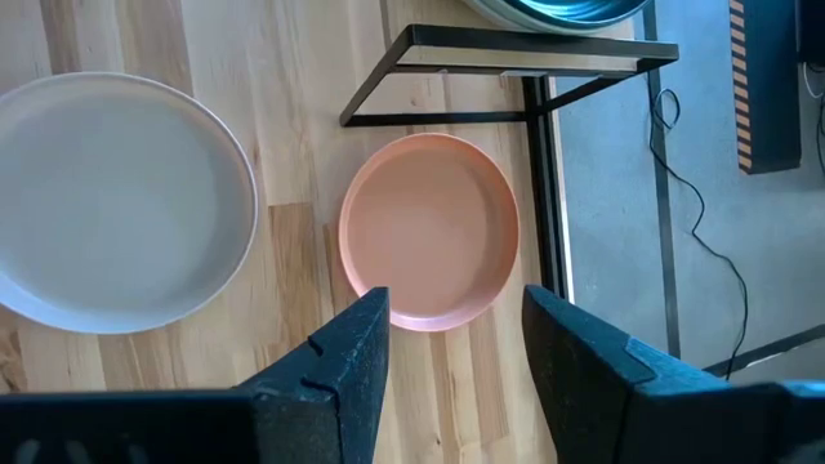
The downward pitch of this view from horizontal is 68°.
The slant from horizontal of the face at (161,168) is 1°.
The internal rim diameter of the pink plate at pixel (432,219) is 0.17 metres.
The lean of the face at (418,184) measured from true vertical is 89°.
